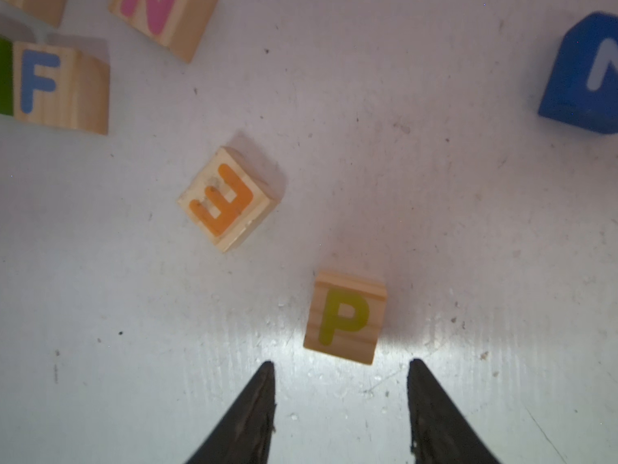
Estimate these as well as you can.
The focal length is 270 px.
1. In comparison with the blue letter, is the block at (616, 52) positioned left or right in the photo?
Right
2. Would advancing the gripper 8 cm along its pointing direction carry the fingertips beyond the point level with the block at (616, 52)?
Yes
